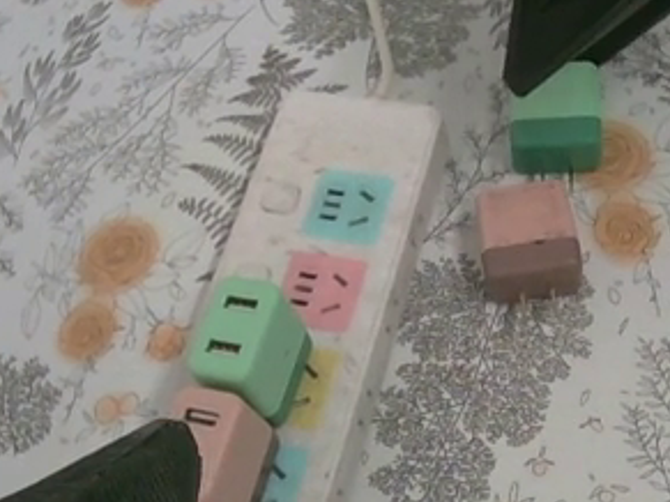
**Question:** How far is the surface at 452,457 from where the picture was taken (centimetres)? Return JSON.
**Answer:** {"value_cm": 36.1}

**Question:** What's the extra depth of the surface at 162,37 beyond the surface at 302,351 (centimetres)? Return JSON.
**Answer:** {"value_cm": 16.4}

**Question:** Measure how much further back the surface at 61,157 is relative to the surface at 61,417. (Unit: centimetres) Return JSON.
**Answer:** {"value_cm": 7.8}

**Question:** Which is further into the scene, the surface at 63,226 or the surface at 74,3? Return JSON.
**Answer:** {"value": "surface at 74,3"}

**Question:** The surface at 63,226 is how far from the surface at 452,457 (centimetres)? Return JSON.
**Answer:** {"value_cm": 22.9}

